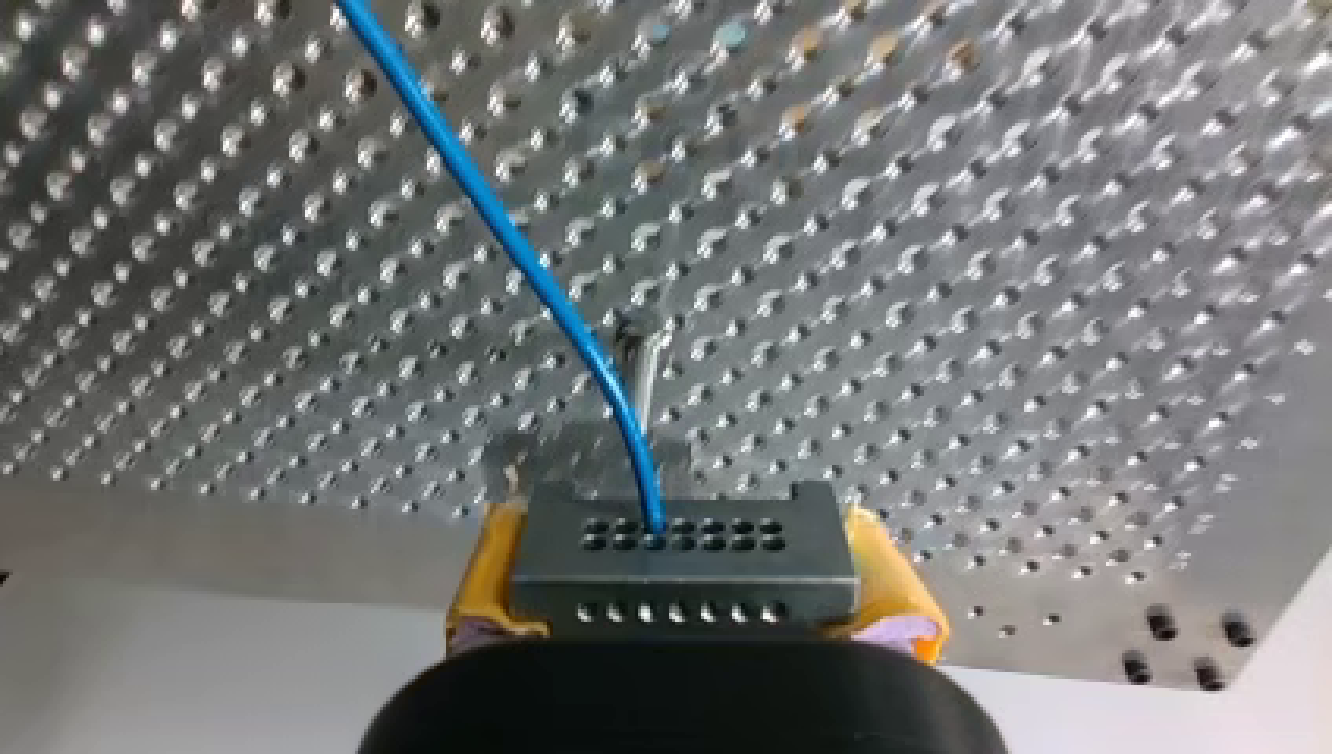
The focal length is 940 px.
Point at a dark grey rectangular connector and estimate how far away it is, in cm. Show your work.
Pixel: (746, 570)
Endpoints: (516, 559), (852, 559)
Size in the image = 852 - 516 = 336 px
Actual size ≈ 4.0 cm
Distance from the camera = focal length * actual size / size in the image = 940 * 4.0 / 336 = 11.2 cm
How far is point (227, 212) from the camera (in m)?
0.30
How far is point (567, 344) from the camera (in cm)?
31.8
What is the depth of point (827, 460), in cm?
34.2
